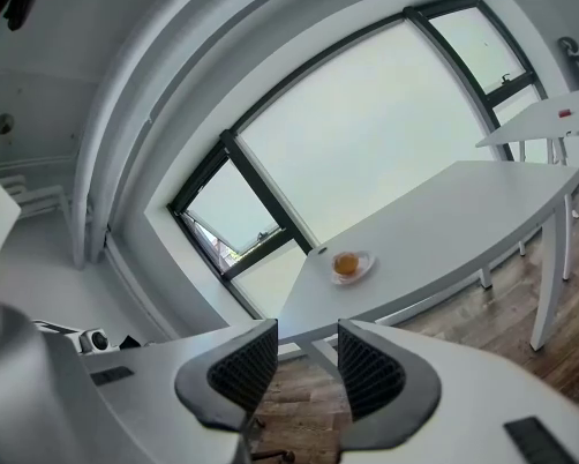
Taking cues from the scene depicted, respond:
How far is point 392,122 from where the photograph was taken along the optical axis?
0.90m

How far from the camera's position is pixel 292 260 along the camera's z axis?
137.5cm

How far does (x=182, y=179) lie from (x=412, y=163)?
68.27 inches

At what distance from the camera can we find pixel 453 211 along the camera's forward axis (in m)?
0.34

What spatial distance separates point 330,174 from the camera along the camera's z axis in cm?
112.3

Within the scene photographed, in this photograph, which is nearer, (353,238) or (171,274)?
(353,238)

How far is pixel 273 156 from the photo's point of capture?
3.905 ft

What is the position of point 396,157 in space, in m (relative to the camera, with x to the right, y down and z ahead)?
(0.686, -0.489, 0.961)

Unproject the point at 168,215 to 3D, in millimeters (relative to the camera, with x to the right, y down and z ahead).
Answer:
(-1120, -152, 1470)

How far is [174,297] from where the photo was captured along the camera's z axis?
151.6 cm

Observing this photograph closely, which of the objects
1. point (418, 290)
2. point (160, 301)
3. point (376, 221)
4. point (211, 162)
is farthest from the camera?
point (160, 301)

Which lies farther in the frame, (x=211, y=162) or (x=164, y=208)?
(x=164, y=208)

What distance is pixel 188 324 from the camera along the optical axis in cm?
162.2

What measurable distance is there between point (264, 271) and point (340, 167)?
1.03m

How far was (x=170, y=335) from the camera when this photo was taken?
56.36 inches

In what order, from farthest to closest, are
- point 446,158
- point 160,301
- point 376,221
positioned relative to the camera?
point 160,301
point 446,158
point 376,221

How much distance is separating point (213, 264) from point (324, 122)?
1492 mm

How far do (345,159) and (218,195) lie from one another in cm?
106.5

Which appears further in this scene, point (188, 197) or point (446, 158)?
point (188, 197)

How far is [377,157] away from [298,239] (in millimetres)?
776

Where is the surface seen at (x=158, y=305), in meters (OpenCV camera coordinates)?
(-1.353, 0.742, 1.517)

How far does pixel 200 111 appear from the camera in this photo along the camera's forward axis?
0.88m

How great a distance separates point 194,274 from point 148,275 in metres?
0.70
